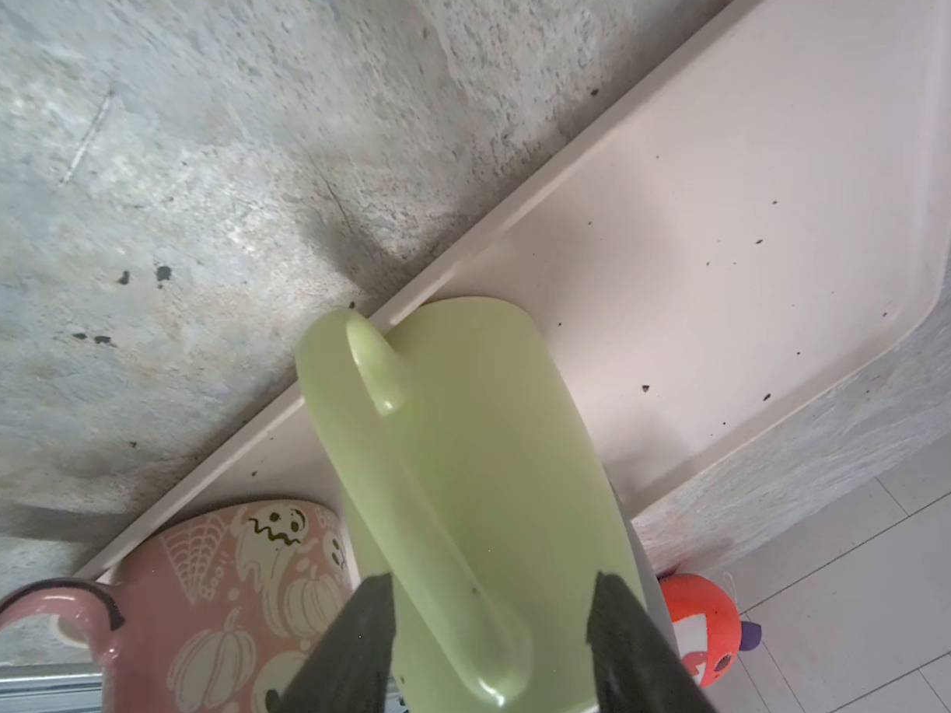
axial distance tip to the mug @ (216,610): 0.05m
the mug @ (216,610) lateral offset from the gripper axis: 0.09m left
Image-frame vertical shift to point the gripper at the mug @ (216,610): Down
